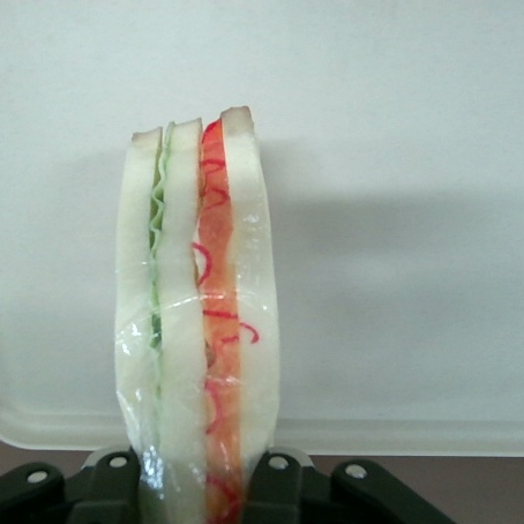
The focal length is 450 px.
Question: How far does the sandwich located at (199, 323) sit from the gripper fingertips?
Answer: 6.1 centimeters from the fingertips.

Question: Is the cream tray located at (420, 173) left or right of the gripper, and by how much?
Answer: Looks like 10.6 centimeters to the right.

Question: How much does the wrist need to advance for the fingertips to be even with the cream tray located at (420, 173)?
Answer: Looks like 8.3 centimeters.

